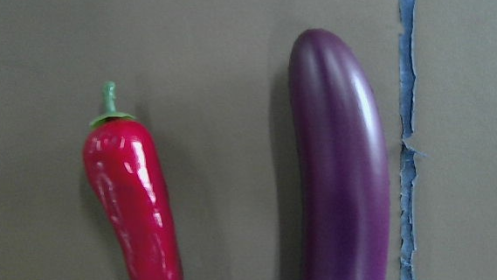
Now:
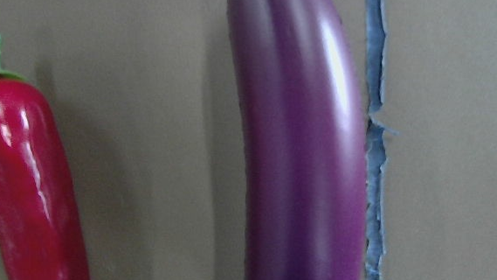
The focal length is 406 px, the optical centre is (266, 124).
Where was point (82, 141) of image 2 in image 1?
[174, 164]
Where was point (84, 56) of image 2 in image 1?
[174, 96]
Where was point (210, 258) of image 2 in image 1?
[277, 256]
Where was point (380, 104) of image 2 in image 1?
[411, 132]
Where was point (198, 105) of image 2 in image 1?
[266, 134]
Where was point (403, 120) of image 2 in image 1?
[429, 144]
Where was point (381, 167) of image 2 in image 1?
[412, 182]
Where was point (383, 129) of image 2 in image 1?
[413, 152]
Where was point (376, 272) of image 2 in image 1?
[409, 264]
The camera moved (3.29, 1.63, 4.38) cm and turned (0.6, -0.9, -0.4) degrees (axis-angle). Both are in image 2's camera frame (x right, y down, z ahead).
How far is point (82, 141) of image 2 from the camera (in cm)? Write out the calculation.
In image 1: (174, 164)
Lens distortion: small
With the camera's turn undone = (174, 164) rotated by (-0.6, 0.9, 0.4) degrees = (180, 168)
Disparity in x = 180 - 82 = 98 px
Pixels from centre = 180 - 266 = -86 px
Depth = (focal length × move right - pixels from centre × move ahead) / disparity = (406 × 3.29 - (-86) × 4.38) / 98 = (1335.74 - (-376.68)) / 98 = 1712.42 / 98 = 17.5 cm
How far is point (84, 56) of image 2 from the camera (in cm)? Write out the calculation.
In image 1: (174, 96)
Lens distortion: small
With the camera's turn undone = (174, 96) rotated by (-0.6, 0.9, 0.4) degrees = (181, 100)
Disparity in x = 181 - 84 = 97 px
Pixels from centre = 181 - 266 = -85 px
Depth = (focal length × move right - pixels from centre × move ahead) / disparity = (406 × 3.29 - (-85) × 4.38) / 97 = (1335.74 - (-372.3)) / 97 = 1708.04 / 97 = 17.6 cm
